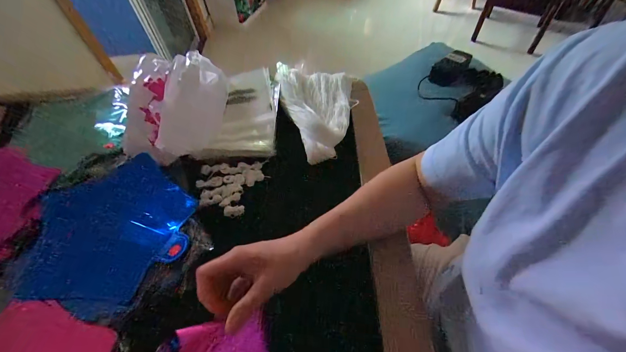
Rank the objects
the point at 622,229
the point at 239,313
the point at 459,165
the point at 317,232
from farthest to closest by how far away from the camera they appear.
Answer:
the point at 317,232
the point at 459,165
the point at 239,313
the point at 622,229

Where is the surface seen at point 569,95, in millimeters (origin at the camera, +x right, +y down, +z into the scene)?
(183, -58, 199)

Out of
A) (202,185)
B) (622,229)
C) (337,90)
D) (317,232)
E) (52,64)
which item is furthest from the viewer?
(52,64)

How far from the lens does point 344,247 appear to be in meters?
0.36

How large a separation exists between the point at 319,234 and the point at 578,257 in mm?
236

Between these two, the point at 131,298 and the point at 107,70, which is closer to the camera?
the point at 131,298

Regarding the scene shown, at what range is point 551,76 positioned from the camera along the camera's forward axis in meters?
0.21

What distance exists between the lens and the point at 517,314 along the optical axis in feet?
0.76

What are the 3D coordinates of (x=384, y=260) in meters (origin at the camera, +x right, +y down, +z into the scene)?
(0.091, 0.108, 0.356)

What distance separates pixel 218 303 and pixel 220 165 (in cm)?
26.4

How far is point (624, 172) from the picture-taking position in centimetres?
17.2

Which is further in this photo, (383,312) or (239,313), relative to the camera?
(383,312)

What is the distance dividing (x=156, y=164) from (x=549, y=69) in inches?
20.14

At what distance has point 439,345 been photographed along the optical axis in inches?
12.24

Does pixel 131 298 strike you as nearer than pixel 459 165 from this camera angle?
No

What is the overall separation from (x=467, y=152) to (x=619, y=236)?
14.3cm

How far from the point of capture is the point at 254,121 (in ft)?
1.72

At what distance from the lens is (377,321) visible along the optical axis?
0.33 meters

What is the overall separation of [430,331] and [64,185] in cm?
59.5

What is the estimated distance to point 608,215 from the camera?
0.18 m

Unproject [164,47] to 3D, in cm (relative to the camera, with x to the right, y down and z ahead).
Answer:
(-111.9, -97.3, 210.4)

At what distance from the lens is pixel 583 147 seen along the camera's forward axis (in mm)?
192

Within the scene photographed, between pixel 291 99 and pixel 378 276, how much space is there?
1.192 ft
